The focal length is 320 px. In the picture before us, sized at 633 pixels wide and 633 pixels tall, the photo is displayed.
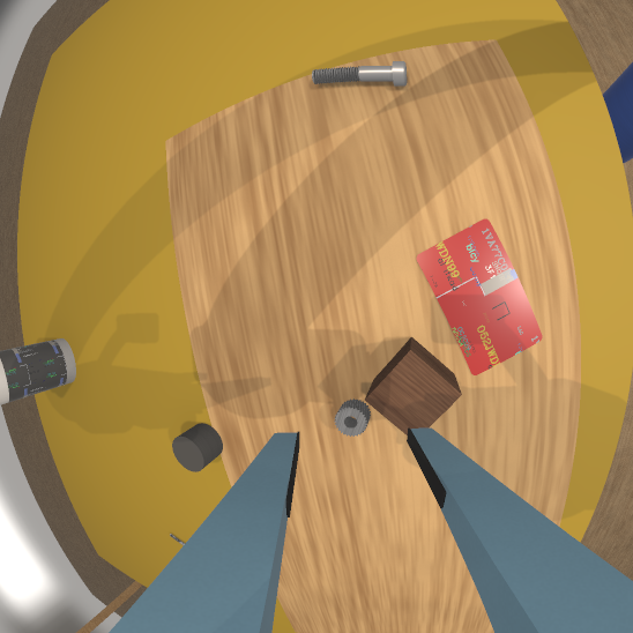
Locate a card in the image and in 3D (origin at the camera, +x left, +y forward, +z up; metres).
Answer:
[481,296], at (-0.101, 0.177, 0.012)

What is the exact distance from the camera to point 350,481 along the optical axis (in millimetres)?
220

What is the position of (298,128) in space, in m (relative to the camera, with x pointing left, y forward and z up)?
(0.013, 0.199, 0.134)

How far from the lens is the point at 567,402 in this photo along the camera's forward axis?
0.16m

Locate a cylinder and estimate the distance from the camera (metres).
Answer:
(198, 447), 0.225 metres

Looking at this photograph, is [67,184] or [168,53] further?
[67,184]

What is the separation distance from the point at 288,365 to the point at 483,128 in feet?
0.70

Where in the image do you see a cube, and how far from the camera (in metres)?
[414, 388], 0.160 metres

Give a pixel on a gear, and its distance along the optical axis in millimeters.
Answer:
(350,423), 205 millimeters

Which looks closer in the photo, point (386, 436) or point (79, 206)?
point (386, 436)

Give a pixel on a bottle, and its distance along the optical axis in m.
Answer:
(31,370), 0.258 m

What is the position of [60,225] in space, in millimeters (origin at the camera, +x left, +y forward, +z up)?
(335, 307, 118)

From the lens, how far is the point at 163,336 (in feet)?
0.85

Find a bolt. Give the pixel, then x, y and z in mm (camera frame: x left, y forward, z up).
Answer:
[363, 74], at (-31, 167, 162)

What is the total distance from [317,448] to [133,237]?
0.821 feet

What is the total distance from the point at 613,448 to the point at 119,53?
67.1cm

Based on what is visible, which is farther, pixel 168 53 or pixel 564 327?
pixel 168 53

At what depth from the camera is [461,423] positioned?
0.19 m

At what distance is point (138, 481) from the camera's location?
310mm

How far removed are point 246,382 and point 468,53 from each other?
0.990 feet

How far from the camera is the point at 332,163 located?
0.20m

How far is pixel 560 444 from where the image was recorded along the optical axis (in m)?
0.17

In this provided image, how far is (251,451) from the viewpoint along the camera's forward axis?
0.800 feet
